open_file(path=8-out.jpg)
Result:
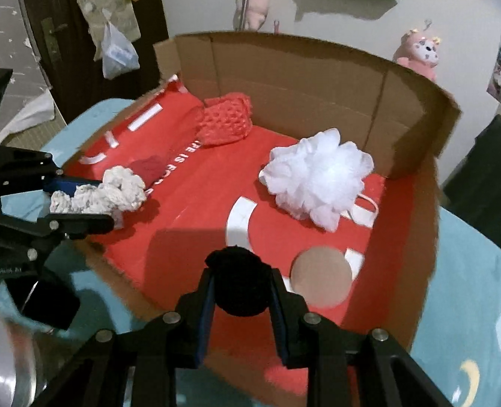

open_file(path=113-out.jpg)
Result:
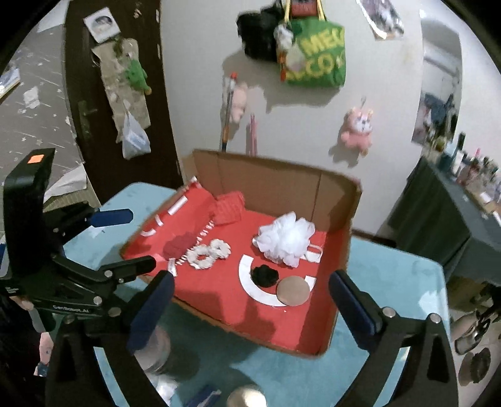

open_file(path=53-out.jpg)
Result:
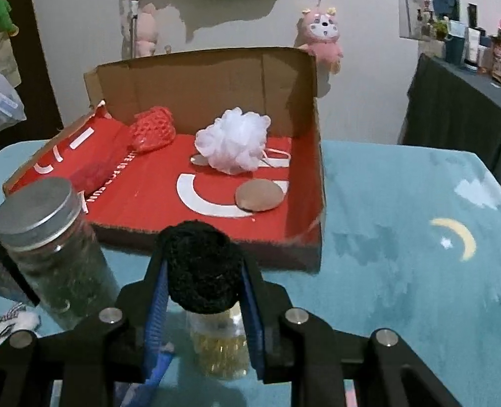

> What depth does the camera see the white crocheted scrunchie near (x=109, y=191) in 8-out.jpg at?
145 mm
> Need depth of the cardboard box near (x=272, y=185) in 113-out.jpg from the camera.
374 mm
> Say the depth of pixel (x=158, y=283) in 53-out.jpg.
90 mm
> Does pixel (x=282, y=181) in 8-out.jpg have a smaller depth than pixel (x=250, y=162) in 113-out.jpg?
yes
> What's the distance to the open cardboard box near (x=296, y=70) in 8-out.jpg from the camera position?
218 mm
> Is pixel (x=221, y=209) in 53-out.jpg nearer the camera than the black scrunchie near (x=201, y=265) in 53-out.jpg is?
no
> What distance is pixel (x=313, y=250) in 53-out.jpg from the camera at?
233 mm
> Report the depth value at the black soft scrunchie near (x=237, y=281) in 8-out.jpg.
106 mm
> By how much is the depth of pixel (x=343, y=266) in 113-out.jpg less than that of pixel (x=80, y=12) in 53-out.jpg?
818 mm
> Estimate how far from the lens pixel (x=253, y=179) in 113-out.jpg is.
384 mm
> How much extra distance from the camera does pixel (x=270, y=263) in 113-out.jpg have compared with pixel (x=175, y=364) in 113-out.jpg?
132 mm
